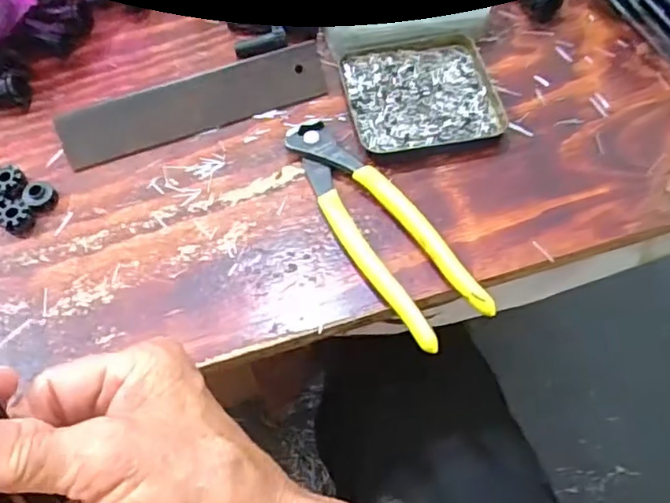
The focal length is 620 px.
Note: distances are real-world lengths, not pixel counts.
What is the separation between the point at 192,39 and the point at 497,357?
77.5cm

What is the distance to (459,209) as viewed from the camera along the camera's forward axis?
0.373 m

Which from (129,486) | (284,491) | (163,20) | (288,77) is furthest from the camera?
(163,20)

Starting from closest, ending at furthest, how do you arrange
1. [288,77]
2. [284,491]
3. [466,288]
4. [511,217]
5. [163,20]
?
[284,491] → [466,288] → [511,217] → [288,77] → [163,20]

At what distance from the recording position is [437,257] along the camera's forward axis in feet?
1.130

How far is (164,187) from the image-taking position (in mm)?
390

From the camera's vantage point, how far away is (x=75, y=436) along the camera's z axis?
0.209 m

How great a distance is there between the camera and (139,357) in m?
0.243

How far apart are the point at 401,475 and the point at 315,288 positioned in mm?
179

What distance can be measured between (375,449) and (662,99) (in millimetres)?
322

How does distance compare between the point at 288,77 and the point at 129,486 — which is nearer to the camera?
the point at 129,486

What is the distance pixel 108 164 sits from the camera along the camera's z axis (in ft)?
1.319

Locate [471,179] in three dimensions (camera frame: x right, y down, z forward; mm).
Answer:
(85, -45, 384)

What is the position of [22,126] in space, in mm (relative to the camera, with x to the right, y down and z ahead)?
(-215, -86, 424)

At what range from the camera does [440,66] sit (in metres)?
0.422

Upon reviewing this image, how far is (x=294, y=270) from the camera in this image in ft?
1.176

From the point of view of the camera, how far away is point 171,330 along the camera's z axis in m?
0.336

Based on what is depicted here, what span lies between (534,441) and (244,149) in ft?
2.671

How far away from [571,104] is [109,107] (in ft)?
0.996

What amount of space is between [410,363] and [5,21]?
0.378m

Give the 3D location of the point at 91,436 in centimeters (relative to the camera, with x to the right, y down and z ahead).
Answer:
(-8.3, 6.3, 21.0)

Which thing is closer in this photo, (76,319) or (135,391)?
(135,391)

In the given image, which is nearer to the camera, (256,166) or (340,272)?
(340,272)
